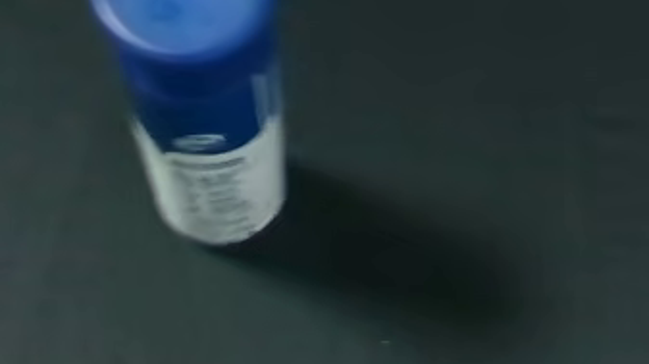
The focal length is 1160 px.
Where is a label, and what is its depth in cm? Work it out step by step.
Location: (216, 199)
Opposite edges: (151, 184), (284, 178)
Span in pixels = sqrt((284 - 151)**2 + (184 - 178)**2) = 133 px
True span ~ 4.9 cm
Distance = focal length * true span / span in pixels = 1160 * 4.9 / 133 = 42.7 cm
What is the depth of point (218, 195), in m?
0.408
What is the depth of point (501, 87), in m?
0.502
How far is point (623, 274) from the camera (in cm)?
47.8
